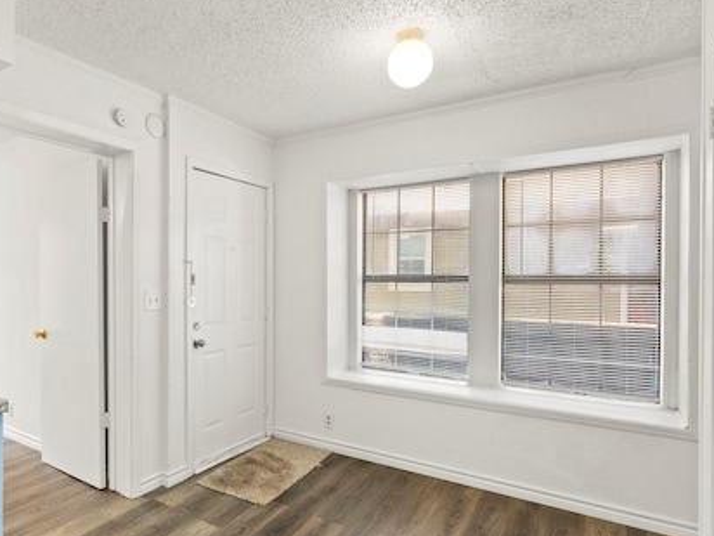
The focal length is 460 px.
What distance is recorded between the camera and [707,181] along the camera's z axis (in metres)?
1.68

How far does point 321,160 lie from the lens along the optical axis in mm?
3576

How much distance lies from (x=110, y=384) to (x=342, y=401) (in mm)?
1649

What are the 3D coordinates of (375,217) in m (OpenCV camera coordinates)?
(0.12, -0.41, 3.78)

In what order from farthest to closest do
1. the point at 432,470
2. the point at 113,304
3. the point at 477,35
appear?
the point at 432,470 > the point at 113,304 > the point at 477,35

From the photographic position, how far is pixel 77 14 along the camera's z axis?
1900 mm

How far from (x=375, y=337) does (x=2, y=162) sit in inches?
126

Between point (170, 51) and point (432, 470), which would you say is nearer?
point (170, 51)

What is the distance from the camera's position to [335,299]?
3.62 m

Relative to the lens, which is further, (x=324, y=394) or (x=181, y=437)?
(x=324, y=394)

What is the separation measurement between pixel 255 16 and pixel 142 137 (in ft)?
3.78

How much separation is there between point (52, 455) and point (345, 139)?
10.1 feet

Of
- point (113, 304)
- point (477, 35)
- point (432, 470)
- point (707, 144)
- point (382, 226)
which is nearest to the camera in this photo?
point (707, 144)

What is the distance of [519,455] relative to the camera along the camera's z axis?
293 centimetres

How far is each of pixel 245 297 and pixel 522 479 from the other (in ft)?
7.37

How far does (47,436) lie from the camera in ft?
9.65

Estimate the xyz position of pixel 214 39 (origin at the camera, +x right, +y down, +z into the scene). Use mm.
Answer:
(-702, -1104, 2161)

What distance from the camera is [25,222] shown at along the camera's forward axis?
10.4 feet

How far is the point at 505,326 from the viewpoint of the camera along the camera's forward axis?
3.30 m

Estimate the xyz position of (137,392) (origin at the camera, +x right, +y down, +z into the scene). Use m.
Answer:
(-1.35, 0.76, 2.64)

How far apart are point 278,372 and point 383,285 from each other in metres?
1.13

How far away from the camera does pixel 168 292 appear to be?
2802mm
